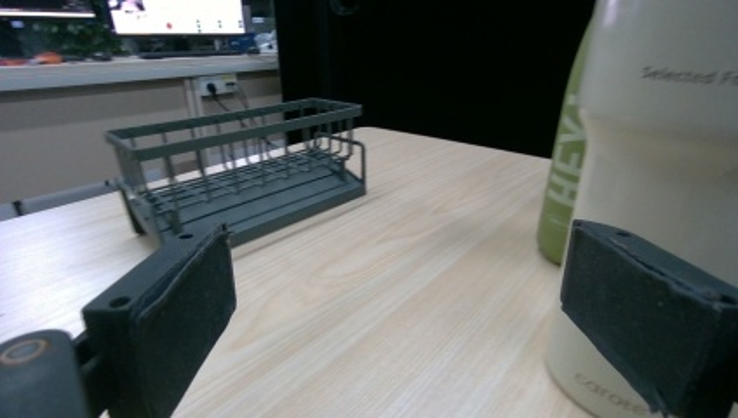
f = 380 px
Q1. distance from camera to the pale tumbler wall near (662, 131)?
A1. roughly 5.1 inches

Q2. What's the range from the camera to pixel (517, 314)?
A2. roughly 10.1 inches

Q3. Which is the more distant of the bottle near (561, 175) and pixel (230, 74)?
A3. pixel (230, 74)

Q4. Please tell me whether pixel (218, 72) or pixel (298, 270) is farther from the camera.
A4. pixel (218, 72)

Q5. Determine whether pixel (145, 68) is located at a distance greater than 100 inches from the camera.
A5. no

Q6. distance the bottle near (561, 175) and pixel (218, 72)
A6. roughly 65.9 inches

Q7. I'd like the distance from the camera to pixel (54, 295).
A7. roughly 11.1 inches

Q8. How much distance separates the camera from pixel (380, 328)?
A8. roughly 9.7 inches

